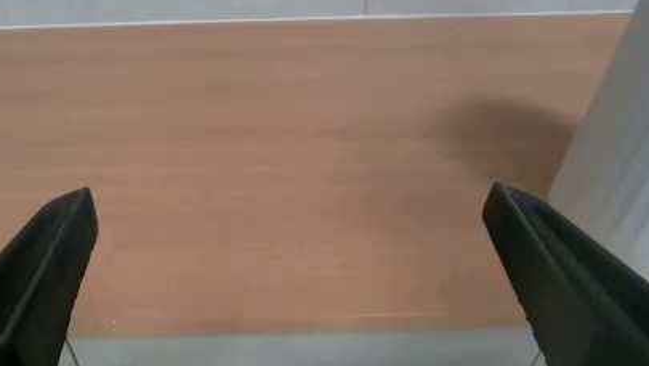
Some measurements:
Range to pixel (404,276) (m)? I'd estimate 0.41 m.
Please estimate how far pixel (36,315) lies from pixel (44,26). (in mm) It comes to 842 mm.
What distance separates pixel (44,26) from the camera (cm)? About 78 cm from the camera.
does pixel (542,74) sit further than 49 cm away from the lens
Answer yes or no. yes
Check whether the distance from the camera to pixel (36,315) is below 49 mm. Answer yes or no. no
